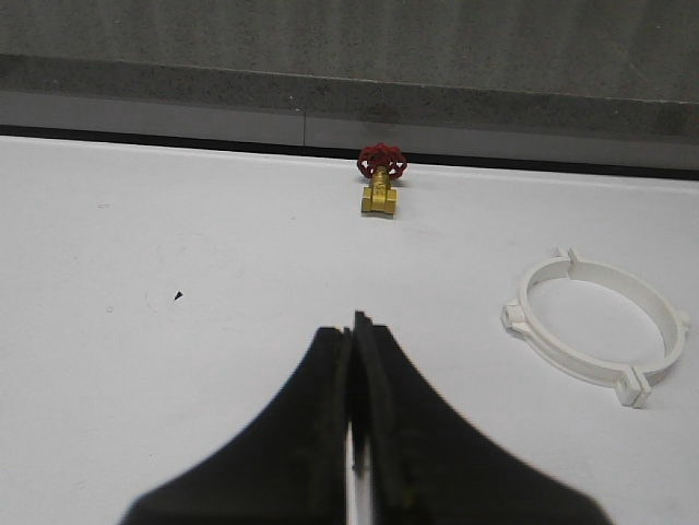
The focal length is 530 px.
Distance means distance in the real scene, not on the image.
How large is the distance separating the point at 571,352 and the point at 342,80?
0.341m

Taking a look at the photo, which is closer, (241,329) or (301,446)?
(301,446)

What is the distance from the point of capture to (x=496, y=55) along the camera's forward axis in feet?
1.990

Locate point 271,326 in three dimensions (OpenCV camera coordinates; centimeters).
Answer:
(-6.2, 7.0, 42.2)

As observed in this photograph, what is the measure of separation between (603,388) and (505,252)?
0.505 ft

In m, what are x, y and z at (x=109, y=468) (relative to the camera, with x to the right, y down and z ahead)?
(-0.147, 0.141, 0.331)

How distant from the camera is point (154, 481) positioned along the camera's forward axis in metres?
0.326

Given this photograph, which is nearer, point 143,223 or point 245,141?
point 143,223

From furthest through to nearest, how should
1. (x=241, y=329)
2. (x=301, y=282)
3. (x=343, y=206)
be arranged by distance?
(x=343, y=206) > (x=301, y=282) > (x=241, y=329)

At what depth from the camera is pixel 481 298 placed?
45.9cm

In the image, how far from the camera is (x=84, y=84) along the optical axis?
1.878ft

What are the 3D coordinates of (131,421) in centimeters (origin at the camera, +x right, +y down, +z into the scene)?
(-14.4, 12.1, 35.5)

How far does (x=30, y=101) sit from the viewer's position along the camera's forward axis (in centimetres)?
59.0

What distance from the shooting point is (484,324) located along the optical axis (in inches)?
17.16

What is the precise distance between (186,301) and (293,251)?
10.6cm

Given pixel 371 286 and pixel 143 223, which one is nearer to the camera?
pixel 371 286

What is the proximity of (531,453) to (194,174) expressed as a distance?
421 mm

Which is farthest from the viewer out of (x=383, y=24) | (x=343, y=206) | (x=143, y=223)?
(x=383, y=24)

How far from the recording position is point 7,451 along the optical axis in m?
0.336

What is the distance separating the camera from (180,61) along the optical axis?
562mm

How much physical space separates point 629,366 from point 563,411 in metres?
0.061

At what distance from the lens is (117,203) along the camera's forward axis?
533mm

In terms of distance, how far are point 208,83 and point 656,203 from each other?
493 mm
